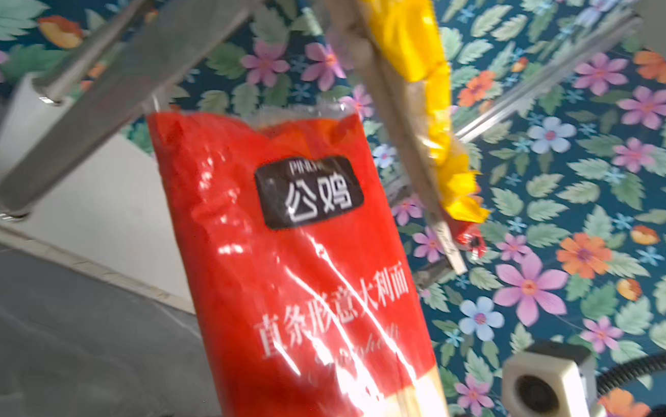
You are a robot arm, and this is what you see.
[request] Let me know the depth of the long red spaghetti pack at (x=314, y=274). Don't use digits.
[reply] six inches
[request] Check if the spot at (x=19, y=6) is closer to camera than the spot at (x=396, y=43). Yes or no?
[reply] no
[request] is the spot at (x=227, y=50) more distant from the lens than the spot at (x=300, y=379)
Yes or no?
[reply] yes
[request] Find the distance between the long red spaghetti pack at (x=314, y=274) and the spot at (x=227, y=50). Don't use digits.
[reply] eighteen inches
